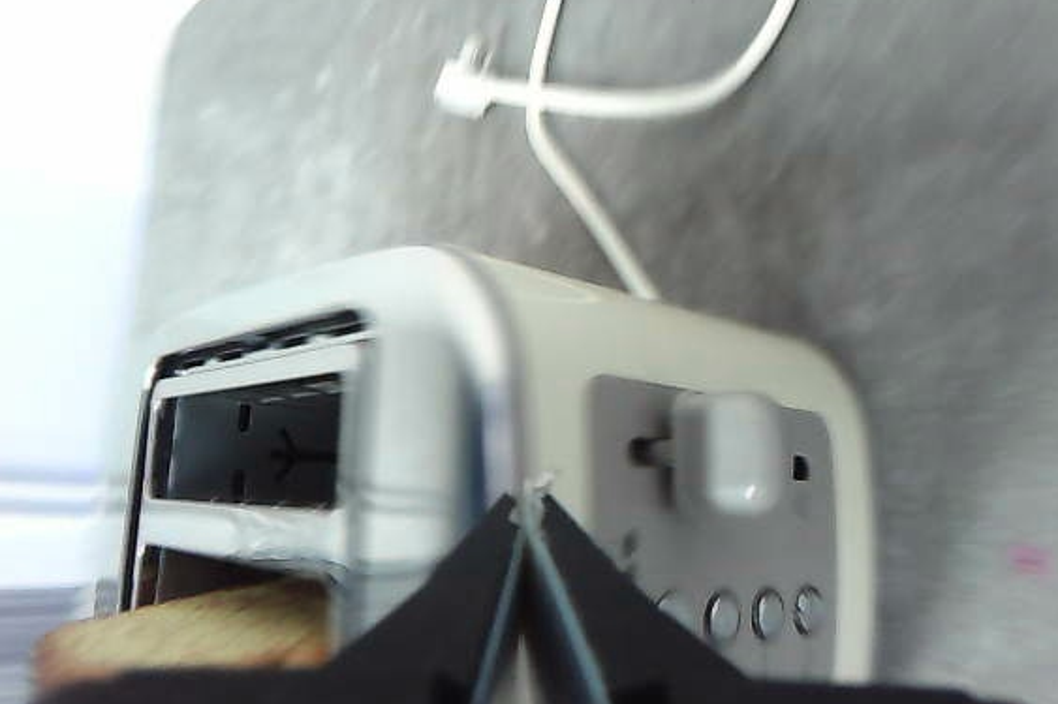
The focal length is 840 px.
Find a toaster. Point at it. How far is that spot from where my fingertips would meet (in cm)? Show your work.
Where the fingertips would meet: at (540, 509), depth ≈ 13.4 cm
Toaster: at (423, 404), depth ≈ 19.4 cm
Ahead = object depth − fingertip depth = 19.4 − 13.4 = 6.0 cm
Right of the fingertips ≈ -2.7 cm
Down from the fingertips ≈ -1.3 cm
Straight-line distance = √(ahead² + right² + down²) = √(6.0² + (-2.7)² + (-1.3)²) = 6.7 cm
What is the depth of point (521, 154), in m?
0.48
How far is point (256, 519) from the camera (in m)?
0.25
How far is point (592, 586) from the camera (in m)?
0.10
